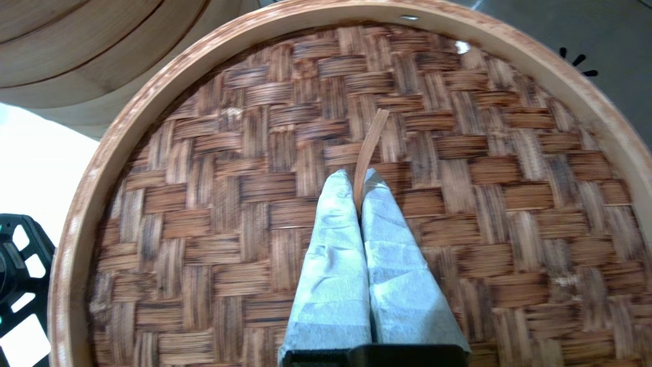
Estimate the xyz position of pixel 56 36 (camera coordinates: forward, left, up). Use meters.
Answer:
(0.241, 0.197, 0.108)

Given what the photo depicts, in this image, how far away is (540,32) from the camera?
452 mm

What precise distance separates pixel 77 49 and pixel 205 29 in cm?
10.7

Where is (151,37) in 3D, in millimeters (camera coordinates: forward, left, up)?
(280, 149, 125)

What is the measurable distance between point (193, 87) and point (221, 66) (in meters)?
0.020

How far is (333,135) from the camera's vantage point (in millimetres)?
167

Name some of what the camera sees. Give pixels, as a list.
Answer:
- weave [484,204]
- thin upright bamboo strip [371,137]

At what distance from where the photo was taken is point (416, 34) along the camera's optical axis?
179mm

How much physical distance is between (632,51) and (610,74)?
0.135ft

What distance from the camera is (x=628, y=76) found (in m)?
0.416

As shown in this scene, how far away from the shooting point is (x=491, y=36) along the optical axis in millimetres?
163

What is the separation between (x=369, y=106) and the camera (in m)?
0.171

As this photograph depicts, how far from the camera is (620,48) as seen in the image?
1.400ft

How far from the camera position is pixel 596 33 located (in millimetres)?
437
